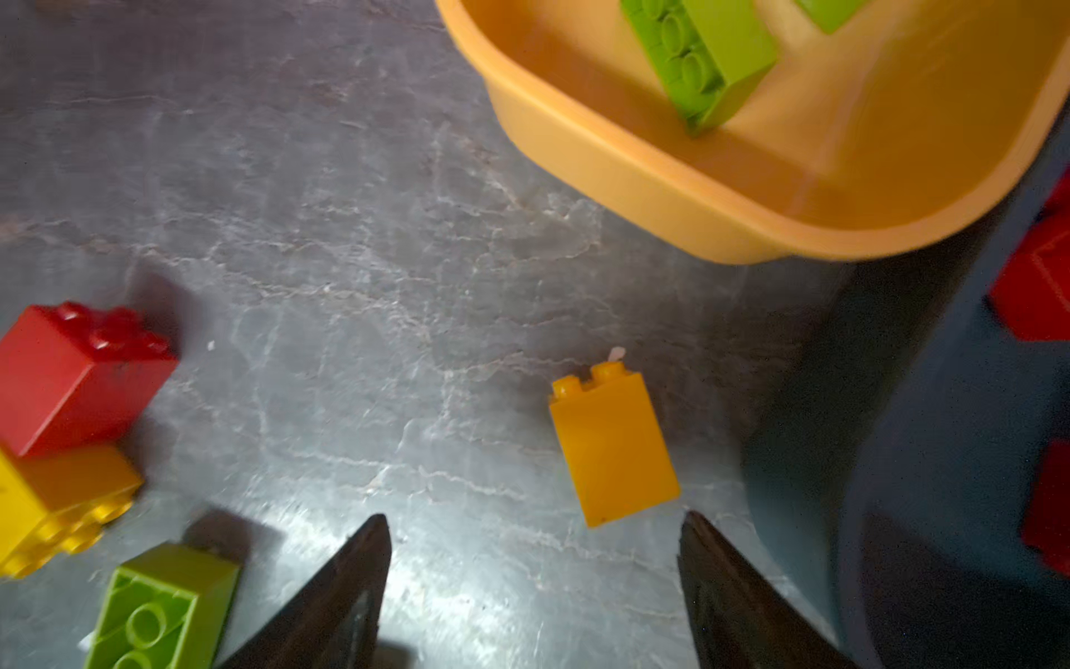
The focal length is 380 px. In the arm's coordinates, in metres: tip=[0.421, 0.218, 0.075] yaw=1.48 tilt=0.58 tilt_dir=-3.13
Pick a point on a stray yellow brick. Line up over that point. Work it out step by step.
Stray yellow brick: pixel (613, 446)
Going straight down, the gripper lands at: (533, 475)
Error right in the image ≈ 0.028 m
Error up in the image ≈ 0.017 m
Image right, in the arm's axes = (cos(yaw), sin(yaw)) = (cos(1.48), sin(1.48)) = (0.091, 0.996)
Image up, in the arm's axes = (-sin(yaw), cos(yaw)) = (-0.996, 0.091)
Move = error right * image right + error up * image up = 0.028 * (0.091, 0.996) + 0.017 * (-0.996, 0.091) = (-0.014, 0.029) m
Target = tip + move = (0.421, 0.218) + (-0.014, 0.029) = (0.407, 0.247) m
Length of the move = sqrt((-0.014)^2 + 0.029^2) = 0.032 m
Lined up already (within 0.02 m)? 0.032 >= 0.02, so no
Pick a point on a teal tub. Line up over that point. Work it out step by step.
Teal tub: pixel (927, 463)
Going straight down, the gripper lands at: (533, 475)
Error right in the image ≈ 0.152 m
Error up in the image ≈ 0.006 m
Image right, in the arm's axes = (cos(yaw), sin(yaw)) = (cos(1.48), sin(1.48)) = (0.091, 0.996)
Image up, in the arm's axes = (-sin(yaw), cos(yaw)) = (-0.996, 0.091)
Move = error right * image right + error up * image up = 0.152 * (0.091, 0.996) + 0.006 * (-0.996, 0.091) = (0.008, 0.152) m
Target = tip + move = (0.421, 0.218) + (0.008, 0.152) = (0.429, 0.370) m
Length of the move = sqrt(0.008^2 + 0.152^2) = 0.152 m
Lined up already (within 0.02 m)? 0.152 >= 0.02, so no
